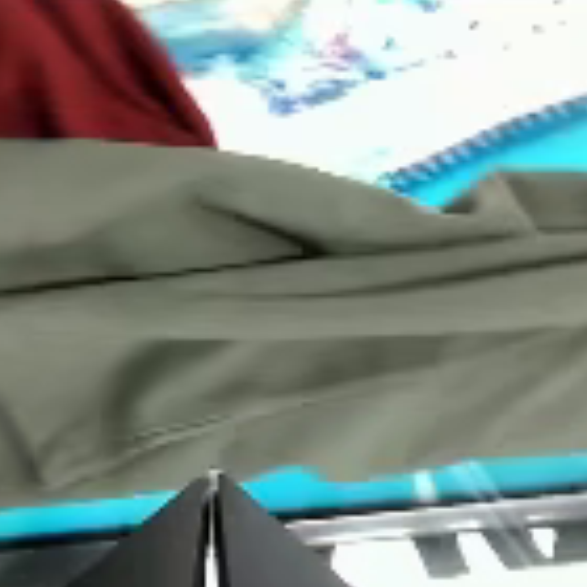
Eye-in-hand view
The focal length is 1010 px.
<question>Could you estimate how far the point at (576, 85) is from the camera? I need it in cm. Number only.</question>
<answer>34.8</answer>
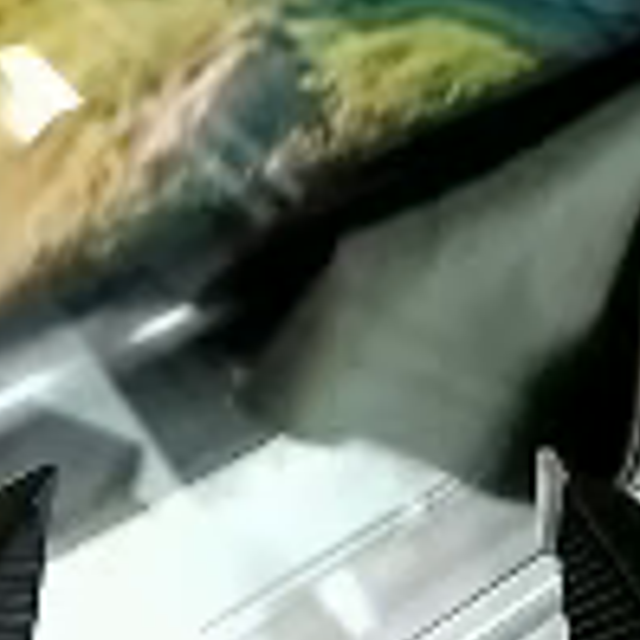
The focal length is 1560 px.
<question>Could you estimate how far the point at (507, 203) is from the camera? I need it in cm. Number only.</question>
<answer>23.4</answer>
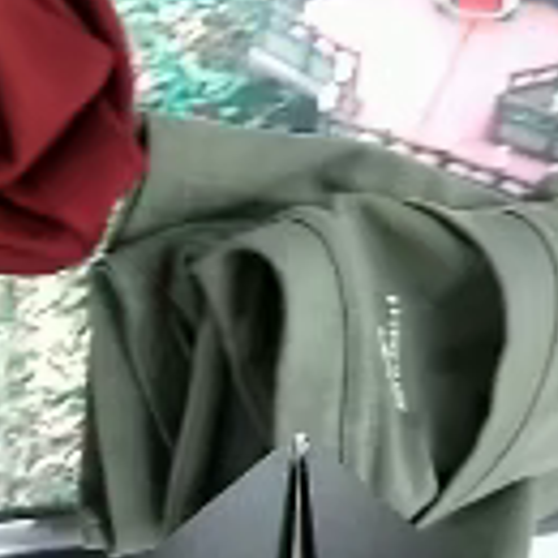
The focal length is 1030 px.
<question>Could you estimate how far the point at (439, 242) is from the camera? I need it in cm. Number only.</question>
<answer>33.5</answer>
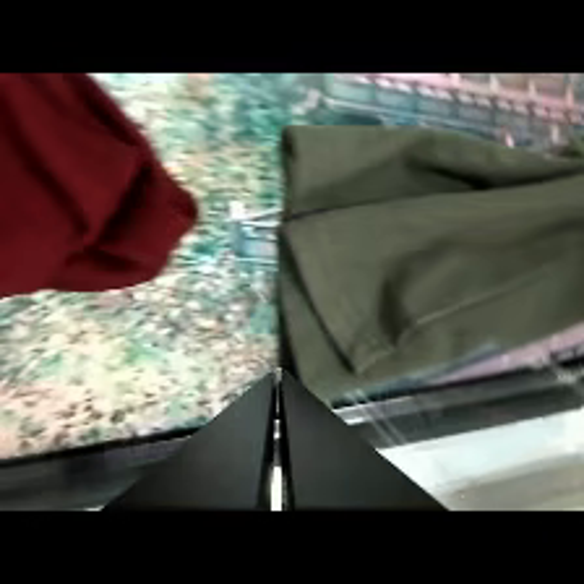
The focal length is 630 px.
<question>Could you estimate how far the point at (321, 392) is from the camera? I need it in cm. Number only.</question>
<answer>36.3</answer>
